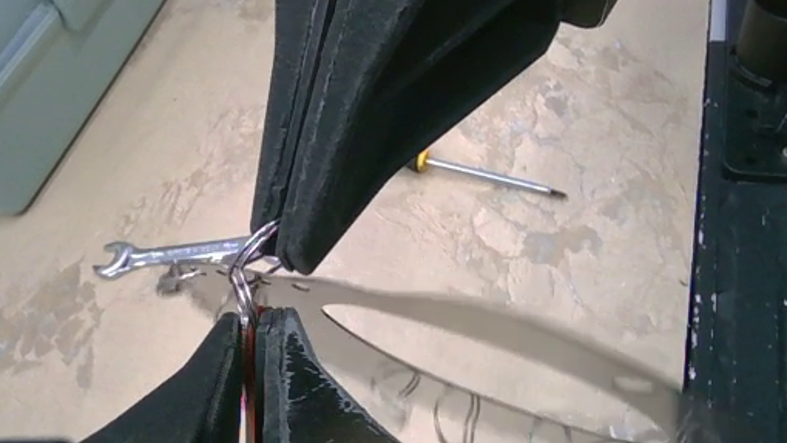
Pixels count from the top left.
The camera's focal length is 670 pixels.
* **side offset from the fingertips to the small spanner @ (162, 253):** Left 10 cm
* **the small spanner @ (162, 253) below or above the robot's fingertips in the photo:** Above
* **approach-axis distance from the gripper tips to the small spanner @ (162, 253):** 24 cm
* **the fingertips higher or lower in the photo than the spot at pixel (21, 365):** Higher
